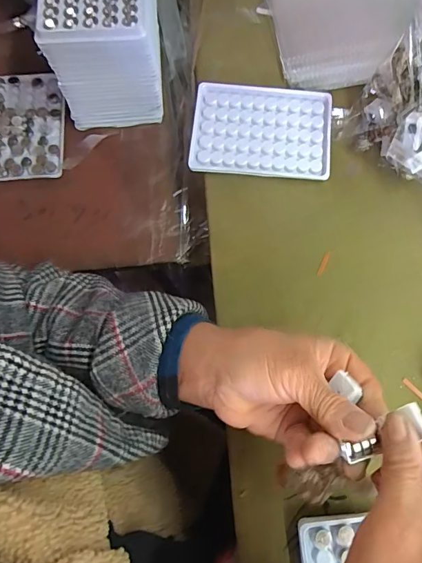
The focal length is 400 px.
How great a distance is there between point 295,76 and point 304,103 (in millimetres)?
33

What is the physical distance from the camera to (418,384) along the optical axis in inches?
12.03

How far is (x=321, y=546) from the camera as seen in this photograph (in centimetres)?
27.5

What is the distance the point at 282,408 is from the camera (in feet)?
0.84

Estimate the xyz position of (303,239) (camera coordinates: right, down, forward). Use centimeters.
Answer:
(8.7, -3.8, 35.3)

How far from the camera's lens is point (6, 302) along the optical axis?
33.0 centimetres

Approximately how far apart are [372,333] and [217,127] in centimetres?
23.9

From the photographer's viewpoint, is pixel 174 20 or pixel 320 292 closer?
pixel 320 292

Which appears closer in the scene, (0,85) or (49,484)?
(49,484)

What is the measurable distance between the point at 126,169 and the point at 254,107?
15.0cm

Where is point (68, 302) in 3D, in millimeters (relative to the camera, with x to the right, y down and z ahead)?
(-111, 17, 343)

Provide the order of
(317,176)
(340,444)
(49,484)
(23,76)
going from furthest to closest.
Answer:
(23,76)
(317,176)
(49,484)
(340,444)

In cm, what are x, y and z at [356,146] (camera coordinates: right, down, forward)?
(13.9, -12.7, 35.8)

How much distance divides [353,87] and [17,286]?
35.6cm

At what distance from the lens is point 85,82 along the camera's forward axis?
39.6 centimetres

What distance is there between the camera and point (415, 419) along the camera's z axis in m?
0.20

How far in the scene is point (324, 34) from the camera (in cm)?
40.5

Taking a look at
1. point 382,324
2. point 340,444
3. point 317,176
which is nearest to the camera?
point 340,444

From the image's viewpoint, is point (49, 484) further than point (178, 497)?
No

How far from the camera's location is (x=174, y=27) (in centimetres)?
41.4

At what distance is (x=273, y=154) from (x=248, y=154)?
0.02m

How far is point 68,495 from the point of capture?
0.870 feet

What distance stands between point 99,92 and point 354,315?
324 millimetres
